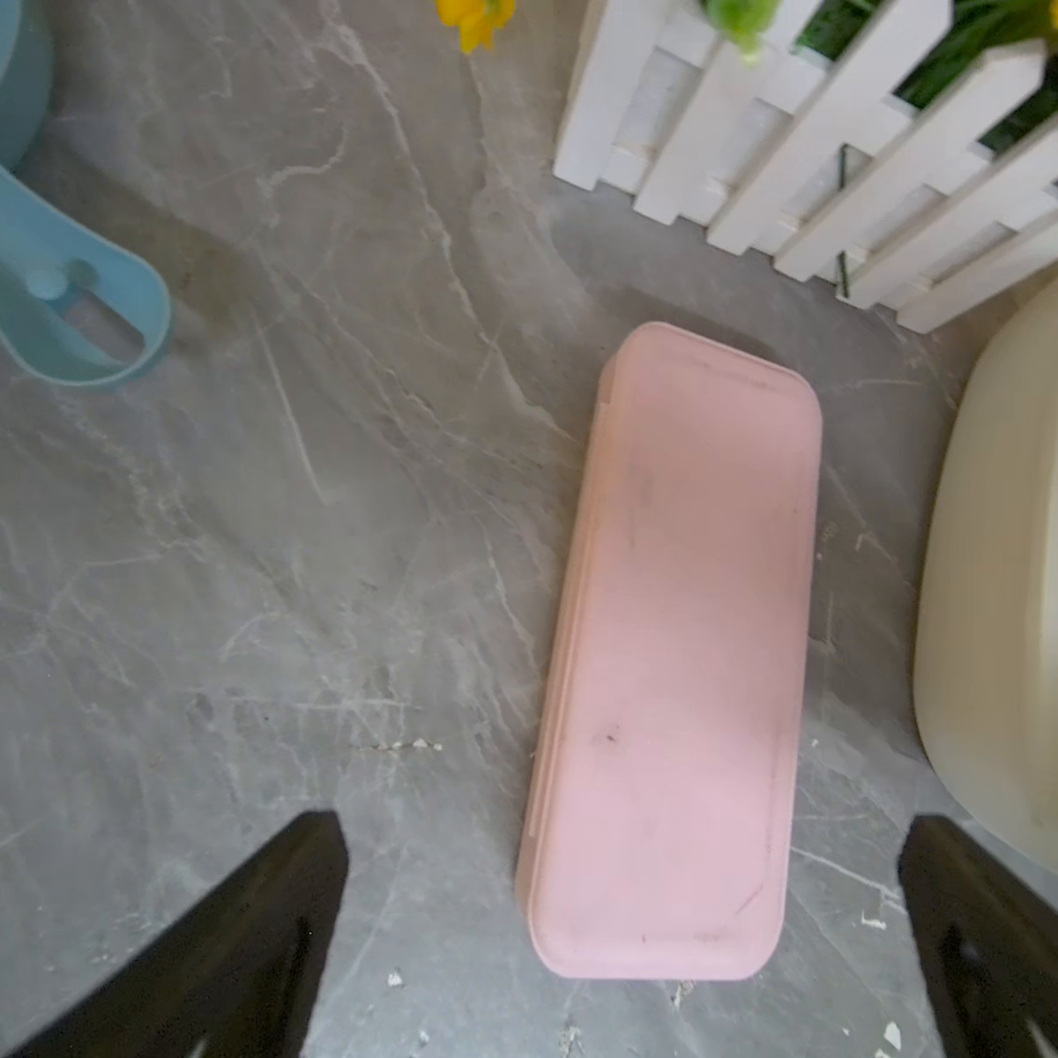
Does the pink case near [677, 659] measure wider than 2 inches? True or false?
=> true
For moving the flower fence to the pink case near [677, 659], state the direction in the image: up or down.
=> down
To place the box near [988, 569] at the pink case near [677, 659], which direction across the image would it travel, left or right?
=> left
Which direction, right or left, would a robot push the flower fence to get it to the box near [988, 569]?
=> right
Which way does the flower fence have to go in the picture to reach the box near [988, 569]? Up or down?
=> down
